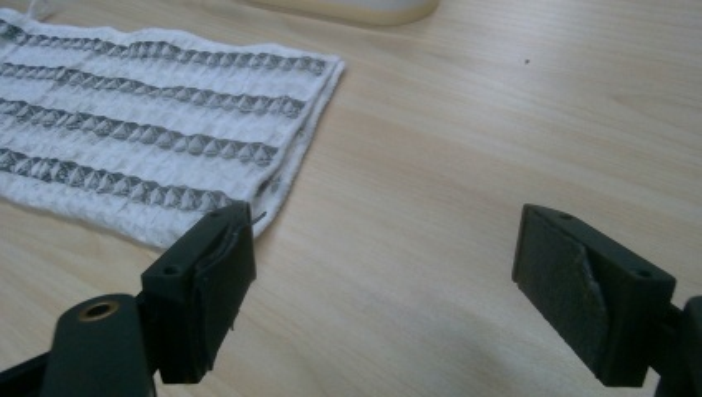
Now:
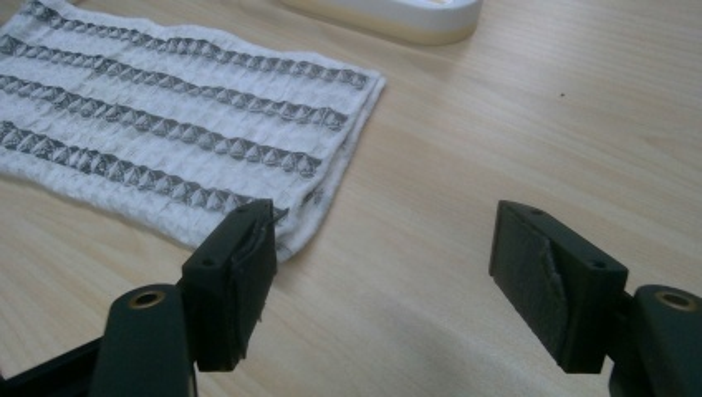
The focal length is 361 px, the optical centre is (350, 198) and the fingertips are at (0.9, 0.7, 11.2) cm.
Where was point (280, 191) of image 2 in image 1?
[235, 182]
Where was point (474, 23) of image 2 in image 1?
out of view
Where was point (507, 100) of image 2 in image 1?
[470, 72]
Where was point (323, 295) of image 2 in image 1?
[285, 284]
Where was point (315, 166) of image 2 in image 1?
[272, 154]
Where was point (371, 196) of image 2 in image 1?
[330, 180]
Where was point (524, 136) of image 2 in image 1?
[487, 106]
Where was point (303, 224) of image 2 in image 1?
[259, 213]
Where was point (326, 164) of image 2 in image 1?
[283, 151]
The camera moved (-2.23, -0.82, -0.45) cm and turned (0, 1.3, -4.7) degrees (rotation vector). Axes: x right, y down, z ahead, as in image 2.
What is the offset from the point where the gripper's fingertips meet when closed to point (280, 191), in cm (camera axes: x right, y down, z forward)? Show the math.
Match in image 1: (235, 182)
Lens distortion: small
Corrected for the turn = (235, 182) rotated by (0, -1.3, 4.7) degrees = (228, 172)
Disparity in x = 228 - 280 = -52 px
Pixels from centre = 228 - 350 = -122 px
Depth = (focal length * move right - pixels from centre * move ahead) / disparity = (361 * (-2.23) - (-122) * (-0.45)) / (-52) = (-805.03 - 54.9) / (-52) = -859.93 / (-52) = 16.5 cm
Right of the camera = (x - centre x) * depth / focal length = (280 - 350) * 16.5 / 361 = -3.2 cm
Down from the camera = (y - centre y) * depth / focal length = (191 - 198) * 16.5 / 361 = -0.3 cm
From the fingertips = (right, down, depth) - fingertips = (-3.2, -0.3, 16.5) - (0.9, 0.7, 11.2) = (-4.1, -1.0, 5.3) cm
Would closing now pinch that exact spot? no
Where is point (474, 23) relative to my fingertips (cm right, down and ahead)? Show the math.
Match in image 1: out of view, so can't triangulate
Estimated depth ≈ 23.7 cm
Right of the camera = (x - centre x) * depth / focal length = (474 - 350) * 23.7 / 361 = 8.1 cm
Down from the camera = (y - centre y) * depth / focal length = (23 - 198) * 23.7 / 361 = -11.5 cm
From the fingertips = (right, down, depth) - fingertips = (8.1, -11.5, 23.7) - (0.9, 0.7, 11.2) = (7.2, -12.2, 12.5) cm
Would closing now pinch that exact spot? no
